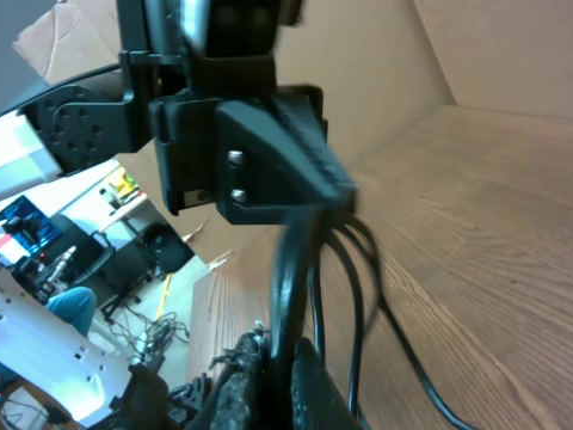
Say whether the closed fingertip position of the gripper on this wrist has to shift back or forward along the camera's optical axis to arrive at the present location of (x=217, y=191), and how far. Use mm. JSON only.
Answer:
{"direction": "forward", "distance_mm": 117}

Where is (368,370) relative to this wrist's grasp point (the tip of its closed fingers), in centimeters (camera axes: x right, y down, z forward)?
(10.1, 15.9, 38.5)

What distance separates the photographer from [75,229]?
11.199 feet

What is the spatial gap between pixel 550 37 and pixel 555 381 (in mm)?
504

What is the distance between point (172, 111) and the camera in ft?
0.60

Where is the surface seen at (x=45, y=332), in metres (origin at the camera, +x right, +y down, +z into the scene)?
(-0.251, 0.123, 0.402)

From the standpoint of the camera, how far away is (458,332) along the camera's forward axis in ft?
1.46

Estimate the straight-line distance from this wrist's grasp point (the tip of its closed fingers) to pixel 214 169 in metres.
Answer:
0.13

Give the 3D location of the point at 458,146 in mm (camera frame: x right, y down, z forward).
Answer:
(349, -139, 781)

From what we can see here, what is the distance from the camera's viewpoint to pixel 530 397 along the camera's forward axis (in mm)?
352

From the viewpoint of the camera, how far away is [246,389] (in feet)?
0.21

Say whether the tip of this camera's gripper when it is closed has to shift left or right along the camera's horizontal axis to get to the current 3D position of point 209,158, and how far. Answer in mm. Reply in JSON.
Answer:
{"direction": "left", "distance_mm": 41}

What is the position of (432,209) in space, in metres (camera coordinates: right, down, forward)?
(0.251, -0.009, 0.664)

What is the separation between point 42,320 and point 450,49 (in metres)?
0.88

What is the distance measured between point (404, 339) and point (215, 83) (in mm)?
406

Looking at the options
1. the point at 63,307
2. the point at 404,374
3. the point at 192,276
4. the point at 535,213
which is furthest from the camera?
the point at 192,276

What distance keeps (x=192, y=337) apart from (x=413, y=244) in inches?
19.03

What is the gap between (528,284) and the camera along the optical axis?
443mm

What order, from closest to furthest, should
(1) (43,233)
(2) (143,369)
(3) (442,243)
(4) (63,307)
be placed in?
(2) (143,369) < (3) (442,243) < (4) (63,307) < (1) (43,233)

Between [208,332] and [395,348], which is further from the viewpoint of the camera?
[208,332]

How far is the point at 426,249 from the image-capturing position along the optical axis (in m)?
0.59

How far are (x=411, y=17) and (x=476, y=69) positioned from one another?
222mm

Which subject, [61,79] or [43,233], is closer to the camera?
[61,79]

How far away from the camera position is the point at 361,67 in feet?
3.04

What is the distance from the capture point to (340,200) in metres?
0.15

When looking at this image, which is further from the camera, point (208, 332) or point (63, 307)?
point (63, 307)

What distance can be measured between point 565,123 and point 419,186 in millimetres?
253
